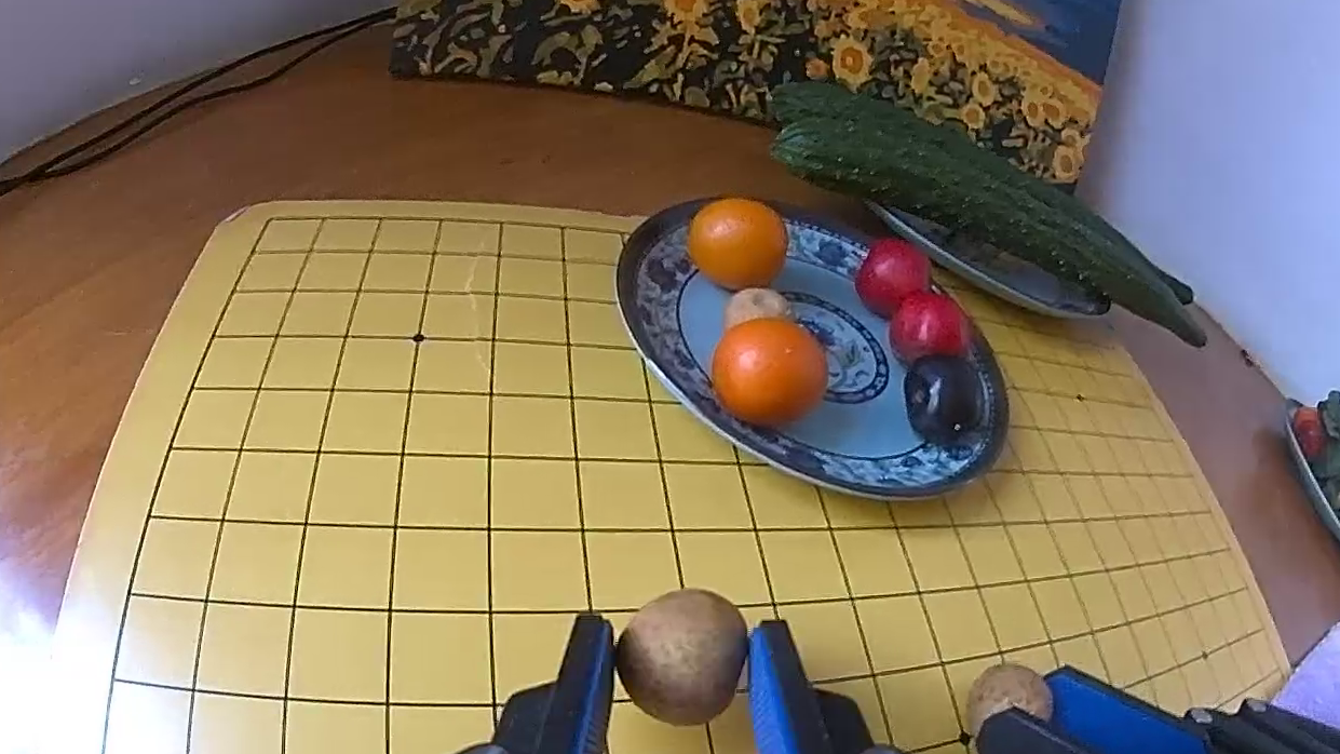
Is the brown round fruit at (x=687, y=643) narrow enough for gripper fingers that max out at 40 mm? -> yes
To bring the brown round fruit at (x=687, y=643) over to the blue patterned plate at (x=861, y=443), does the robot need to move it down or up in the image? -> up
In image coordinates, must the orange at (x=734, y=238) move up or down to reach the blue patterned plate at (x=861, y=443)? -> down
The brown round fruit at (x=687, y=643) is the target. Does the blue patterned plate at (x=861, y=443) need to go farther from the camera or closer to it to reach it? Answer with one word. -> closer
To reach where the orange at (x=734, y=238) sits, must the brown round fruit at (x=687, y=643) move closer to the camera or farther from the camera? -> farther
